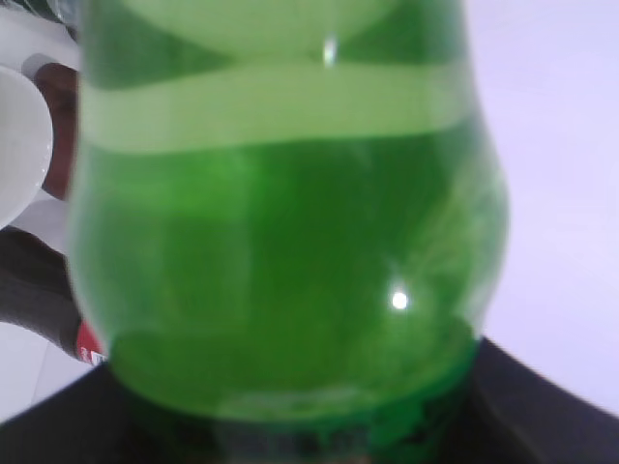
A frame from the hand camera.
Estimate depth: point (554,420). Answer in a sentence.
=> The camera sees point (554,420) at a depth of 0.062 meters.
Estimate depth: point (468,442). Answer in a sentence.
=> The camera sees point (468,442) at a depth of 0.063 meters.
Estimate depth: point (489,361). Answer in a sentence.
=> The camera sees point (489,361) at a depth of 0.080 meters.
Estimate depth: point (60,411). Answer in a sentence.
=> The camera sees point (60,411) at a depth of 0.067 meters.
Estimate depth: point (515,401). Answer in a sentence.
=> The camera sees point (515,401) at a depth of 0.068 meters.
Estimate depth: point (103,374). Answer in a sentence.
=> The camera sees point (103,374) at a depth of 0.077 meters.
